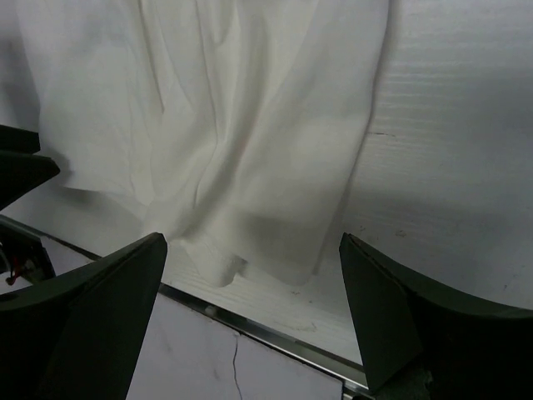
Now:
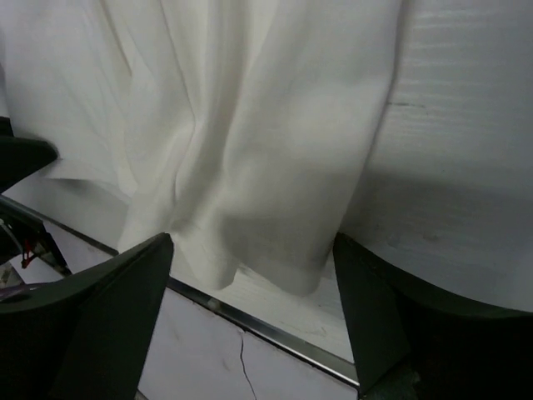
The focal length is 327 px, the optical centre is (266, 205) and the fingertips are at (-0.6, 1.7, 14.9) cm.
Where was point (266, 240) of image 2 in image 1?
[268, 242]
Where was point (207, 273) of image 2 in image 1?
[213, 271]
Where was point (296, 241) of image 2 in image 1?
[294, 241]
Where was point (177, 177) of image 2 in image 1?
[199, 187]
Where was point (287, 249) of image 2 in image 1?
[286, 249]
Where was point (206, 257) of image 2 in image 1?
[213, 257]
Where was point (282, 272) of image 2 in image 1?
[282, 269]
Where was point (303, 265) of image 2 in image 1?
[298, 262]
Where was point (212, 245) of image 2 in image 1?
[219, 247]
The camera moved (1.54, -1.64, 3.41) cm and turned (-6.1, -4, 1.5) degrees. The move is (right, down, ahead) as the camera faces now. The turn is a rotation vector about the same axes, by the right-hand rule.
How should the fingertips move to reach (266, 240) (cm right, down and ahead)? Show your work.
Same point in image 1: (268, 242)
Lens distortion: small
Corrected for the turn = (268, 242) rotated by (6.1, 4, -1.5) degrees = (291, 207)
Parallax in y = 207 - 240 = -33 px
Pixels from centre = 207 - 205 = 2 px
Depth = (focal length * move down - pixels from centre * move ahead) / parallax = (327 * (-1.64) - 2 * 3.41) / (-33) = (-536.28 - 6.82) / (-33) = -543.1 / (-33) = 16.5 cm
Right of the camera = (x - centre x) * depth / focal length = (266 - 266) * 16.5 / 327 = 0.0 cm
Down from the camera = (y - centre y) * depth / focal length = (240 - 205) * 16.5 / 327 = 1.8 cm
From the fingertips = (right, down, depth) - fingertips = (0.0, 1.8, 16.5) - (-0.6, 1.7, 14.9) = (0.6, 0.1, 1.6) cm
Would closing now pinch that exact spot? maybe
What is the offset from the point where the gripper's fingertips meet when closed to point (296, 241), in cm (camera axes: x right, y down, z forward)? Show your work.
Same point in image 1: (294, 241)
Lens distortion: small
Corrected for the turn = (294, 241) rotated by (6.1, 4, -1.5) degrees = (317, 205)
Parallax in y = 205 - 241 = -36 px
Pixels from centre = 205 - 205 = 0 px
Depth = (focal length * move down - pixels from centre * move ahead) / parallax = (327 * (-1.64) - 0 * 3.41) / (-36) = (-536.28 - 0) / (-36) = -536.28 / (-36) = 14.9 cm
Right of the camera = (x - centre x) * depth / focal length = (296 - 266) * 14.9 / 327 = 1.4 cm
Down from the camera = (y - centre y) * depth / focal length = (241 - 205) * 14.9 / 327 = 1.6 cm
From the fingertips = (right, down, depth) - fingertips = (1.4, 1.6, 14.9) - (-0.6, 1.7, 14.9) = (2.0, -0.1, 0.0) cm
Would closing now pinch that exact spot? yes
